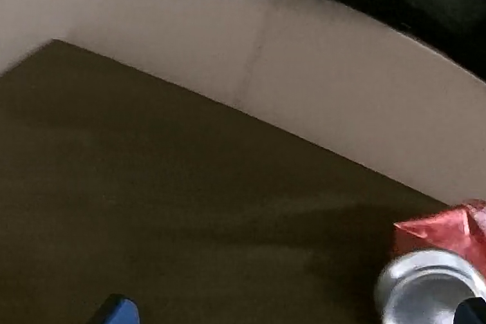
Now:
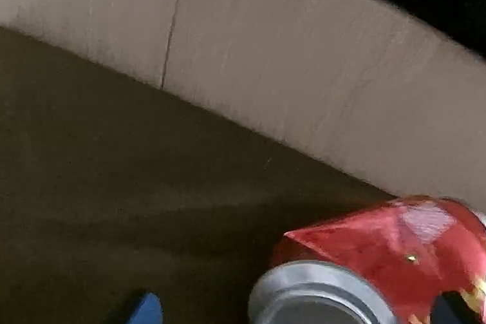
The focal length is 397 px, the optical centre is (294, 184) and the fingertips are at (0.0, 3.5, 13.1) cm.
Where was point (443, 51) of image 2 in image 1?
[477, 88]
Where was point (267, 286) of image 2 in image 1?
[398, 268]
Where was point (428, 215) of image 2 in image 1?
out of view
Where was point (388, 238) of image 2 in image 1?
[464, 232]
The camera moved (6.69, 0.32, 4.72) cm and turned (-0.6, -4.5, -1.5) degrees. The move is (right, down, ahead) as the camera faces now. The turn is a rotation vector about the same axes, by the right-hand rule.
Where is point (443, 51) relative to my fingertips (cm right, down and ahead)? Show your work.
Match in image 1: (477, 88)
Lens distortion: too large to triangulate
Depth ~ 17.9 cm
Right of the camera ~ 7.4 cm
Down from the camera ~ -6.6 cm
From the fingertips = (right, down, depth) - fingertips = (7.4, -6.6, 17.9) - (0.0, 3.5, 13.1) = (7.4, -10.1, 4.8) cm
If I closed now, would that point be between the fingertips? no
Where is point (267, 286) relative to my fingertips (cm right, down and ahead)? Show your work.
Match in image 1: (398, 268)
Lens distortion: small
Without the rotation = (398, 268) rotated by (0.6, 4.5, 1.5) degrees = (430, 269)
Shift in x = 430 - 267 = 163 px
Pixels from centre = 430 - 294 = 136 px
Depth = (focal length * move right - pixels from centre * move ahead) / shift = (397 * 6.69 - 136 * 4.72) / 163 = (2655.93 - 641.92) / 163 = 2014.01 / 163 = 12.4 cm
Right of the camera = (x - centre x) * depth / focal length = (267 - 294) * 12.4 / 397 = -0.8 cm
Down from the camera = (y - centre y) * depth / focal length = (286 - 184) * 12.4 / 397 = 3.2 cm
From the fingertips = (right, down, depth) - fingertips = (-0.8, 3.2, 12.4) - (0.0, 3.5, 13.1) = (-0.8, -0.3, -0.7) cm
If I closed now, would that point be between the fingertips? yes
